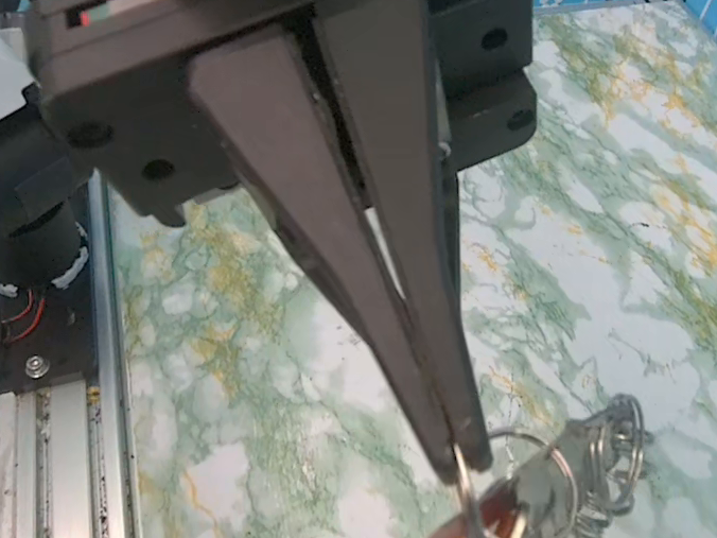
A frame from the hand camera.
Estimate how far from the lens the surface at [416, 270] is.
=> Approximately 0.100 meters.
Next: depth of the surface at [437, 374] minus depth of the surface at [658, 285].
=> Approximately -0.453 meters.
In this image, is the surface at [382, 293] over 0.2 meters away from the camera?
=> No.
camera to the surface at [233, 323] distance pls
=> Approximately 0.531 meters.
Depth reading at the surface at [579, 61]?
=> Approximately 0.699 meters.
